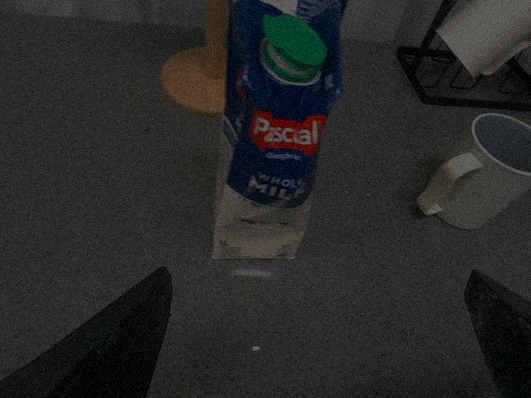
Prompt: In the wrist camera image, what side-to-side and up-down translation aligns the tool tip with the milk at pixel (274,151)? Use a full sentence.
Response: In its own frame, the gripper should go toward the milk at pixel (274,151) by 1.4 cm left and 0.5 cm up.

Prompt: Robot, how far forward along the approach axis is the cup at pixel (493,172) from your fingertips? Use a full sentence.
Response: The along-axis distance from the fingertips to the cup at pixel (493,172) works out to 20.9 cm.

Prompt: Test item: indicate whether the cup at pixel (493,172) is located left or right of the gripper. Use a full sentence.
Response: To line up with the cup at pixel (493,172), the gripper must shift right.

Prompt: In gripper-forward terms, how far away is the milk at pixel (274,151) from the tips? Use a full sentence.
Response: The forward distance from the fingertips along the tool axis to the milk at pixel (274,151) is 9.7 cm.

